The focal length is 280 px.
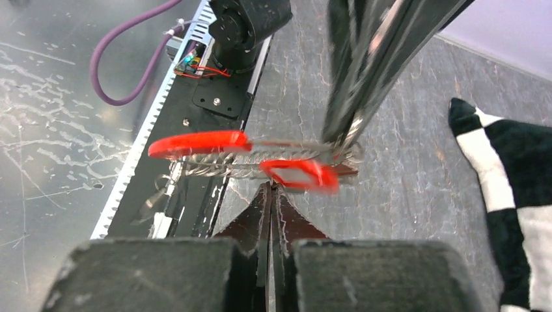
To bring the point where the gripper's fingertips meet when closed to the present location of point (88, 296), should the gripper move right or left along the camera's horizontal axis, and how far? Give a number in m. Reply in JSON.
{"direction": "left", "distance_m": 0.018}

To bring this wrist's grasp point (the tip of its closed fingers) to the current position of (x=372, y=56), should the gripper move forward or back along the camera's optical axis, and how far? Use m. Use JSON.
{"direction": "back", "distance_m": 0.051}

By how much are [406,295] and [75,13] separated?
0.53 metres

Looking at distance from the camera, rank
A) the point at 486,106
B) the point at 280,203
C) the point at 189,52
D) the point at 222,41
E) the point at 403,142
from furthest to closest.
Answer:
1. the point at 486,106
2. the point at 403,142
3. the point at 189,52
4. the point at 222,41
5. the point at 280,203

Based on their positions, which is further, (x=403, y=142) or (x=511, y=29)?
(x=511, y=29)

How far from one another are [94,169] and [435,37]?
2.181 ft

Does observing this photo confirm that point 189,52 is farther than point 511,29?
No

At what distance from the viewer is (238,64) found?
0.40 metres

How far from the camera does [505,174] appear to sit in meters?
0.44

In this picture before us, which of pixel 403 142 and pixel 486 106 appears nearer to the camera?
pixel 403 142

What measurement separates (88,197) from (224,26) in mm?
258

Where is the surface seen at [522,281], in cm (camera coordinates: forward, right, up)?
(40.0, 35.4, -17.9)

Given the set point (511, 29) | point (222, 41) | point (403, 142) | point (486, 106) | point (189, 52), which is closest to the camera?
point (222, 41)

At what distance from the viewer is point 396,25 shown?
3.67 inches

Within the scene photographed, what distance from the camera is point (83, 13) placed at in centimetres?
40.3

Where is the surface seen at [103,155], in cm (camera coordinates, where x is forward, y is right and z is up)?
(35.0, -21.4, 0.2)

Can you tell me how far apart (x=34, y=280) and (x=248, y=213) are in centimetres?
33.3

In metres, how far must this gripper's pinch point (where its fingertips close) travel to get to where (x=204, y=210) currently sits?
0.23

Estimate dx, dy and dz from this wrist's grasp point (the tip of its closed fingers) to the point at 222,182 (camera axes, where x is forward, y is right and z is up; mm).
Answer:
(227, -68, -17)

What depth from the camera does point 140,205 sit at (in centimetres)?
34.2

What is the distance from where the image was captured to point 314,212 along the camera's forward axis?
39.6cm

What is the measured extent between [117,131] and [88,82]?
82 millimetres

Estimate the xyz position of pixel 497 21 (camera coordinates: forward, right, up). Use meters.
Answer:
(0.600, 0.480, 0.291)

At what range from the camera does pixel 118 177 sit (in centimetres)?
34.7

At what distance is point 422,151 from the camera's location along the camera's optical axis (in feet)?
1.56

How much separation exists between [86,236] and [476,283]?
1.771 ft

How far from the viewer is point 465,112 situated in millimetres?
497
